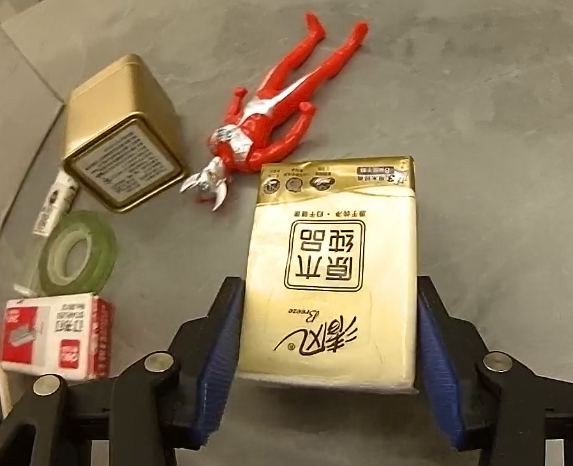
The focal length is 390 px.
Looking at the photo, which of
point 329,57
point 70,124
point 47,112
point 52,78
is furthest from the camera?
point 52,78

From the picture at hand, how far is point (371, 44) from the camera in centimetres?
18.7

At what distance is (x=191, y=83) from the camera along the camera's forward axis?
216 mm

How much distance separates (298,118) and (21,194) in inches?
7.91

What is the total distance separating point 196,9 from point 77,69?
0.118 metres

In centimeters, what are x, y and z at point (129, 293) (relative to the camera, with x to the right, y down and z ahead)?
(-7.0, 2.8, 16.5)

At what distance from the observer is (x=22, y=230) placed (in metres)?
0.212

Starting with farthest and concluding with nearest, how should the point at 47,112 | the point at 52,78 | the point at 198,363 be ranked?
1. the point at 52,78
2. the point at 47,112
3. the point at 198,363

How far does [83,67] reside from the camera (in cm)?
28.0

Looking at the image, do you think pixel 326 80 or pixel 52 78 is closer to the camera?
pixel 326 80

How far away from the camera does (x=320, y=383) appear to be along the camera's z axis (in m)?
0.102

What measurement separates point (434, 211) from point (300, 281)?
6.1 centimetres

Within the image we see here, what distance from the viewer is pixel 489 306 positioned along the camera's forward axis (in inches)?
4.66

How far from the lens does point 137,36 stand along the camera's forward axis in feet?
0.891

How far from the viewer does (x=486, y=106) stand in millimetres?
150

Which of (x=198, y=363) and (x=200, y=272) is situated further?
(x=200, y=272)

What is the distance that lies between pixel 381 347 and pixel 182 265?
9.4 centimetres

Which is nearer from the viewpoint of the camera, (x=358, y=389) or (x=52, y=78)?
(x=358, y=389)

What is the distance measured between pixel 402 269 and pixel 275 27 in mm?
179

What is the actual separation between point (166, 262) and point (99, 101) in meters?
0.078

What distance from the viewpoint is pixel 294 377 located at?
0.104 metres

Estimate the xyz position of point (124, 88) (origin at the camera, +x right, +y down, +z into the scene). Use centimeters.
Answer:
(-7.3, -6.1, 15.5)

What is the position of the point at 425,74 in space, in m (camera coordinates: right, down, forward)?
(0.066, -0.074, 0.167)
